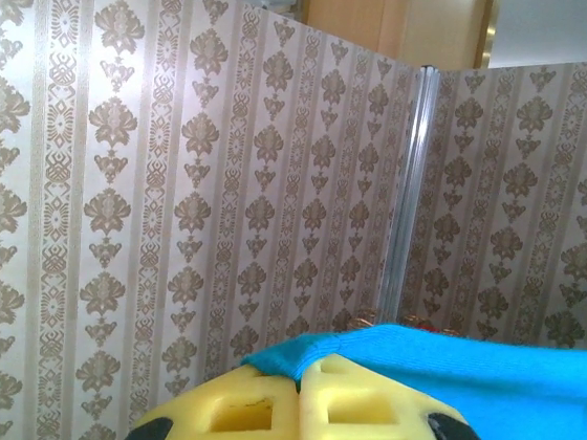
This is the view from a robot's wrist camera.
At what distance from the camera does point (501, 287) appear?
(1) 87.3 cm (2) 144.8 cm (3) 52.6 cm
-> (1) 87.3 cm
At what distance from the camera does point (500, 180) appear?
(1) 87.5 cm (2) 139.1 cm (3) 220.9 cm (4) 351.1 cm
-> (1) 87.5 cm
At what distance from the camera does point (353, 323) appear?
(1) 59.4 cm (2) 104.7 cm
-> (2) 104.7 cm
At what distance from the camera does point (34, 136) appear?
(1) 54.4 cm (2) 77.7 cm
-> (1) 54.4 cm
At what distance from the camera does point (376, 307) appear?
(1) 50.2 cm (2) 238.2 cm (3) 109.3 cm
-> (3) 109.3 cm
